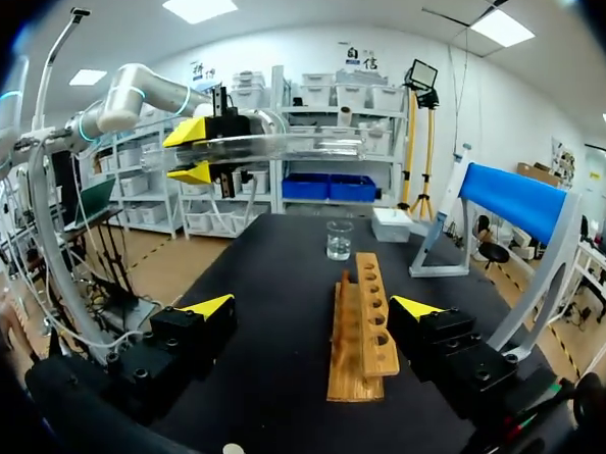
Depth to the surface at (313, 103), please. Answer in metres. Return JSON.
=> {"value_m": 1.74}
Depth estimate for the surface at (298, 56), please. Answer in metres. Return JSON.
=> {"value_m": 1.91}
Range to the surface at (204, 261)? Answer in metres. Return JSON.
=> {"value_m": 1.93}
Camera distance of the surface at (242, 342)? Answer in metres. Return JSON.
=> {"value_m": 0.29}
